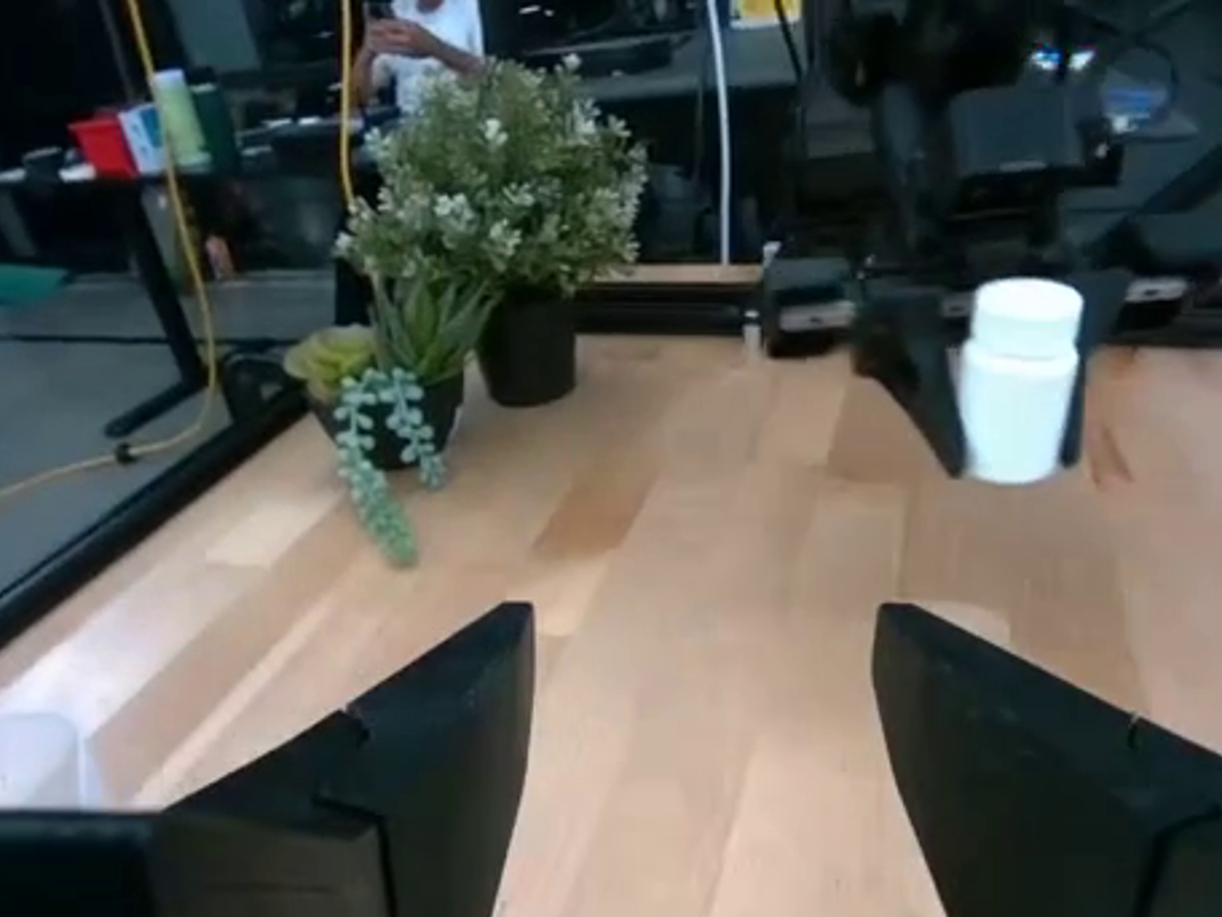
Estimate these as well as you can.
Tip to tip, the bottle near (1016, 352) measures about 7.8 centimeters.
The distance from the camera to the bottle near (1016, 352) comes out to 31.5 centimeters.
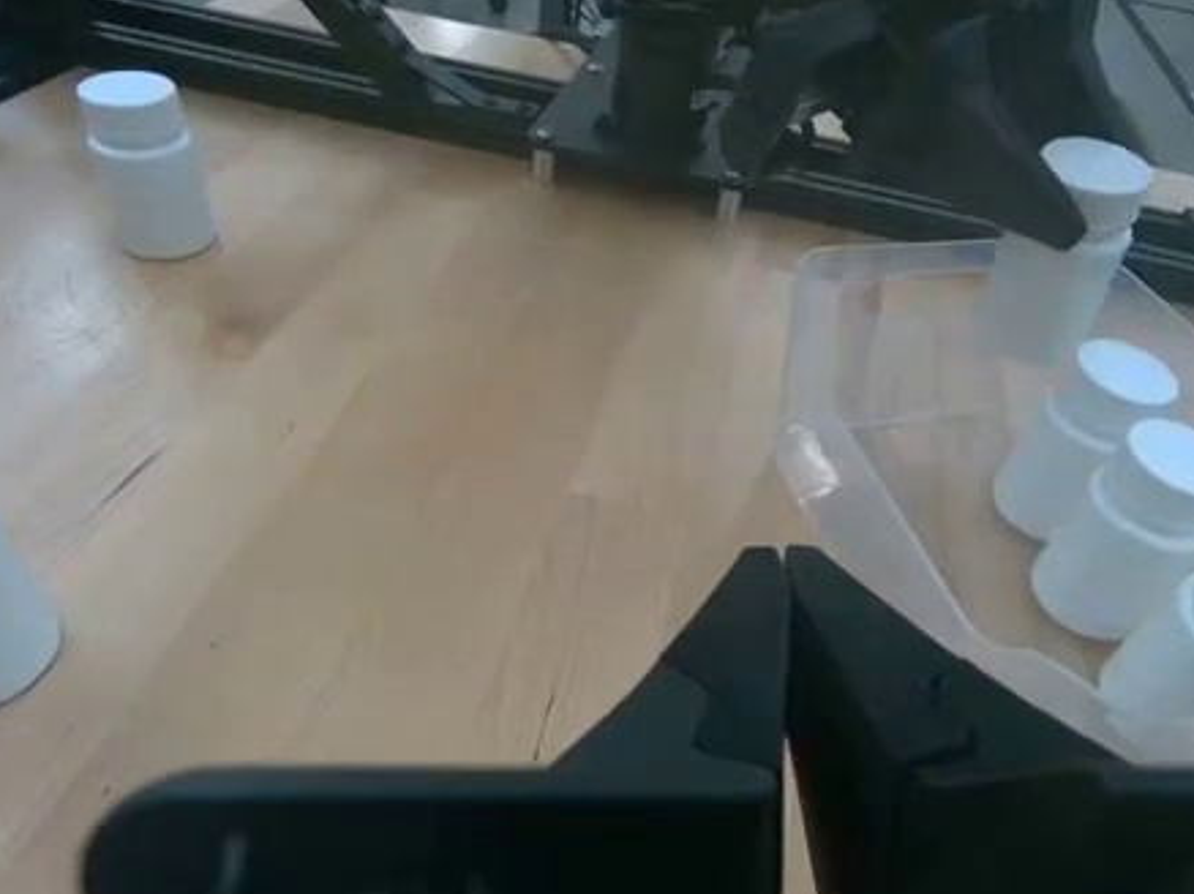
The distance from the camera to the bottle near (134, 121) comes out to 35.1 centimeters.
